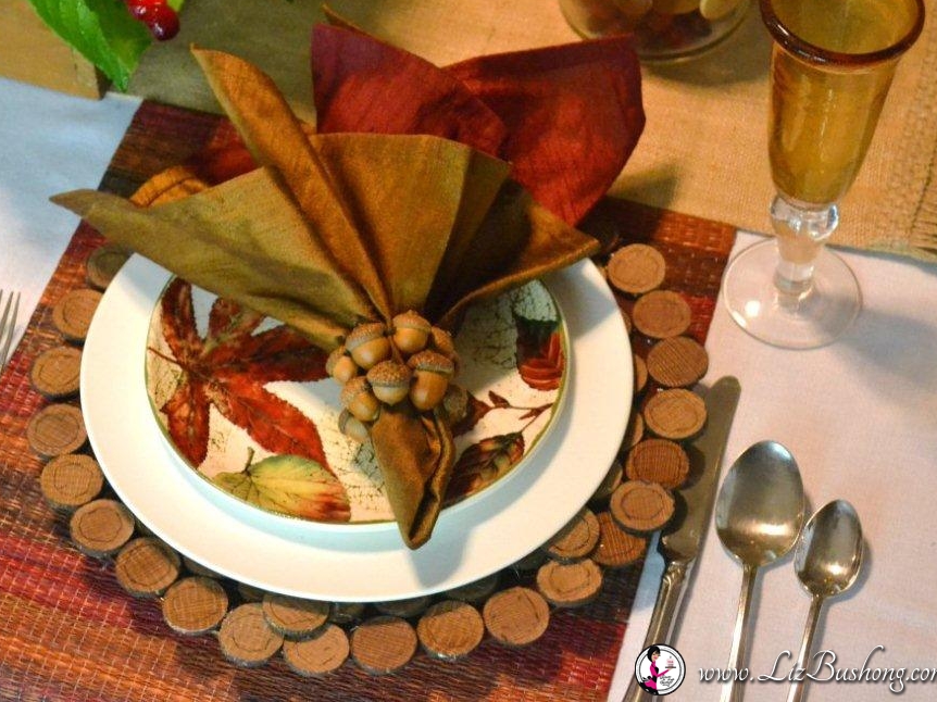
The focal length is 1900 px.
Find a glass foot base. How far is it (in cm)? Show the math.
Position in the image: (786, 310)
Opposite edges: (721, 287), (859, 311)
Size in pixels = sqrt((859 - 721)^2 + (311 - 287)^2) = 140 px
Actual size ≈ 7.2 cm
Depth = focal length * actual size / size in pixels = 1900 * 7.2 / 140 = 97.7 cm
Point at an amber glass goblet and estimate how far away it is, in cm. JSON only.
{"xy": [819, 133], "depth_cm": 87.8}
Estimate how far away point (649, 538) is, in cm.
87.6
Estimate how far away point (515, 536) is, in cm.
85.1
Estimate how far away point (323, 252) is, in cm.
86.1
